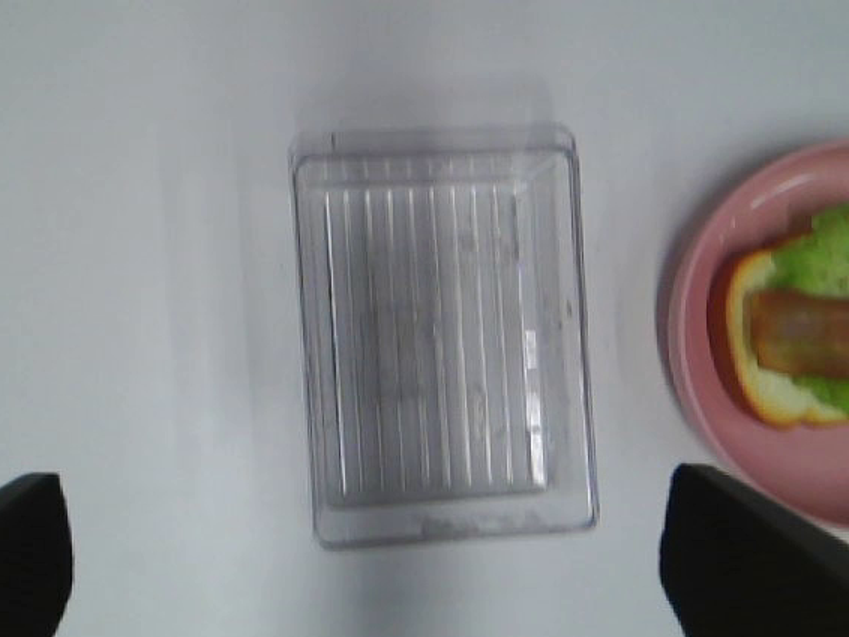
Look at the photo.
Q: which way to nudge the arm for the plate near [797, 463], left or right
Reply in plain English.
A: The plate near [797, 463] lies to the gripper's right.
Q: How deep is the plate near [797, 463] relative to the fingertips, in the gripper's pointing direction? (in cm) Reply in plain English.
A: In the gripper's forward direction, the gap from the tips to the plate near [797, 463] measures 24.2 centimetres.
